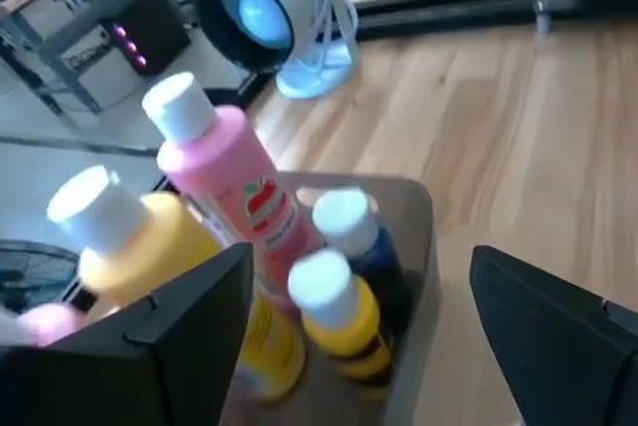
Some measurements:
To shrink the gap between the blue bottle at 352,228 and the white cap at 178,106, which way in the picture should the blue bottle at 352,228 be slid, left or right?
left

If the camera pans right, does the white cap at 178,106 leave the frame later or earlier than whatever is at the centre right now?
earlier

